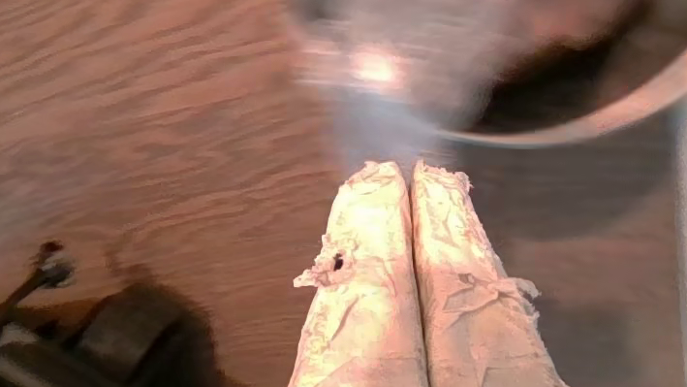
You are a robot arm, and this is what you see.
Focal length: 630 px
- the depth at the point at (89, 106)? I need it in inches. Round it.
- Approximately 24 inches
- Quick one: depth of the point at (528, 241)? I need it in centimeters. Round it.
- Approximately 56 centimeters
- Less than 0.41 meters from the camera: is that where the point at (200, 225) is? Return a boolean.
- False
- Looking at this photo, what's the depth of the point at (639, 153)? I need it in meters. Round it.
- Approximately 0.53 meters
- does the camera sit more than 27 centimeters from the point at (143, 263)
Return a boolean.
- True
